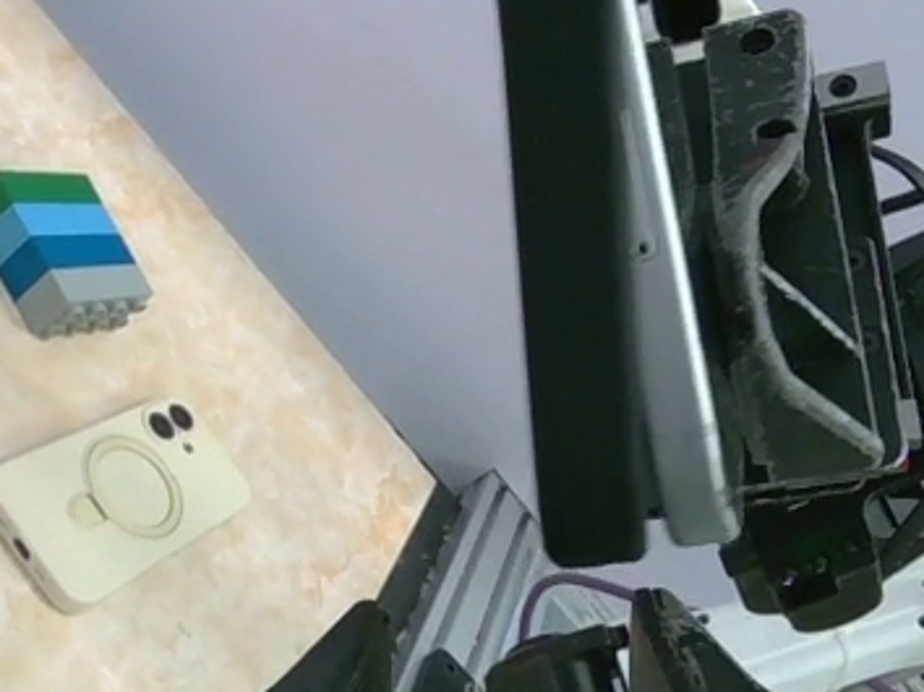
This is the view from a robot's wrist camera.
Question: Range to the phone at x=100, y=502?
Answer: Approximately 21.1 inches.

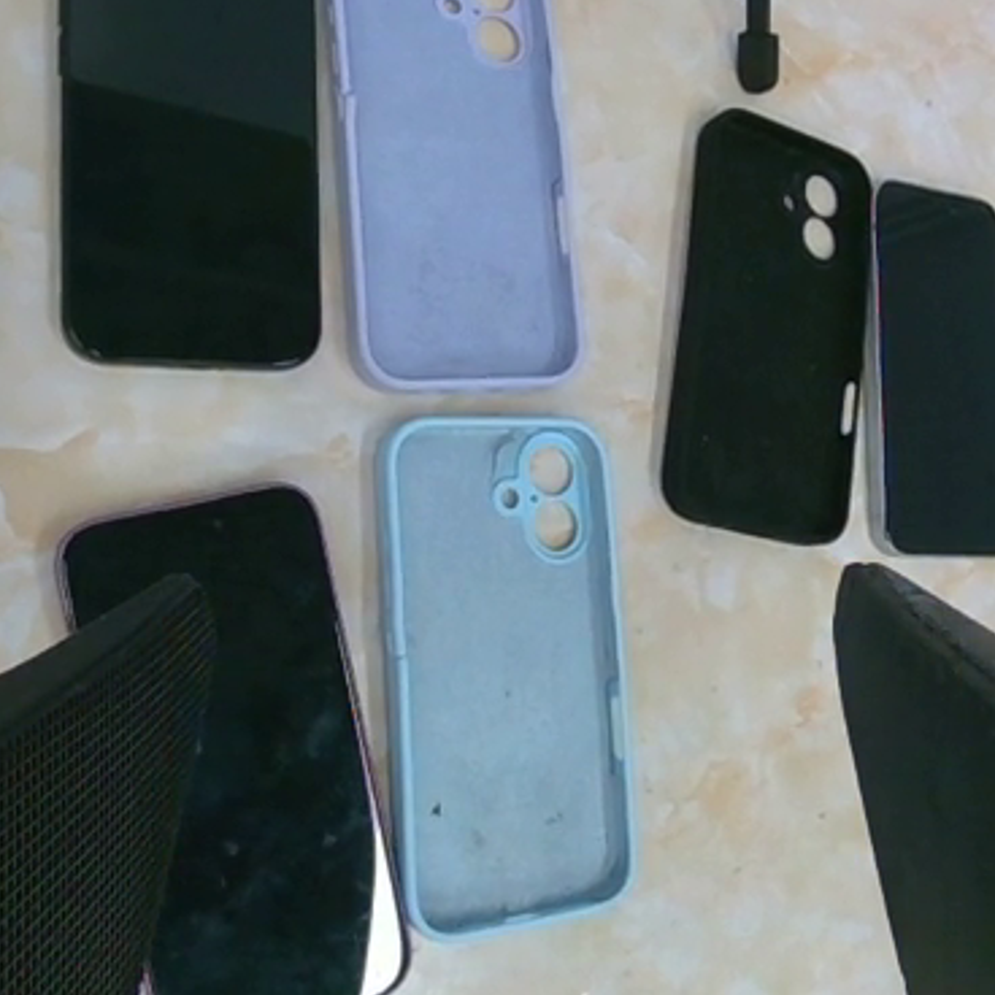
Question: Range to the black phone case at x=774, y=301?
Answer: Approximately 16.7 inches.

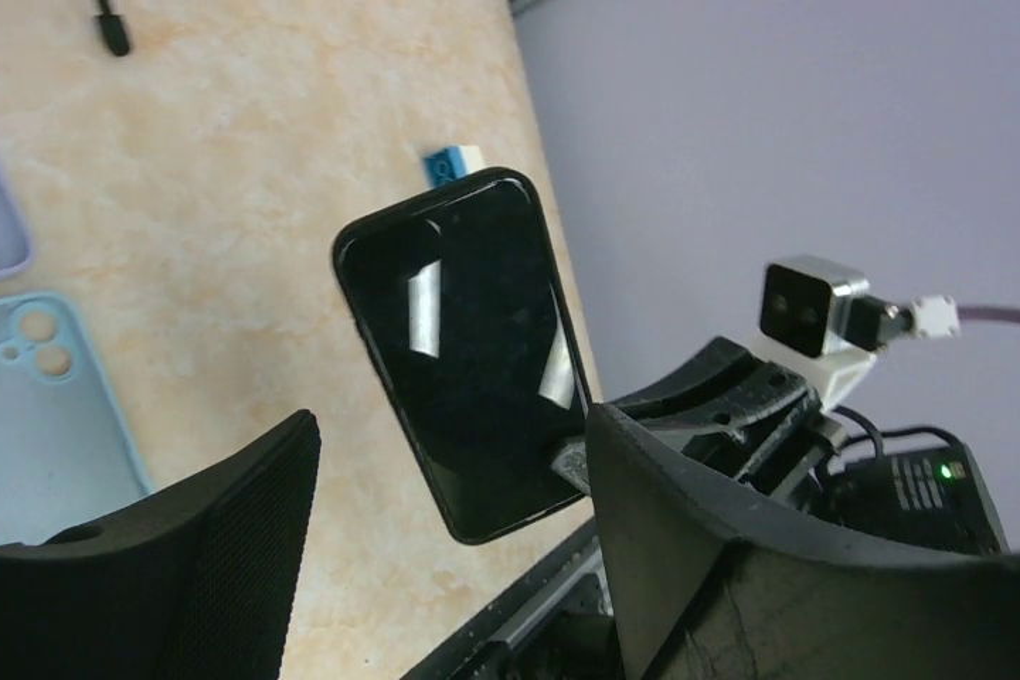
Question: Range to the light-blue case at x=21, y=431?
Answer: Approximately 11.0 inches.

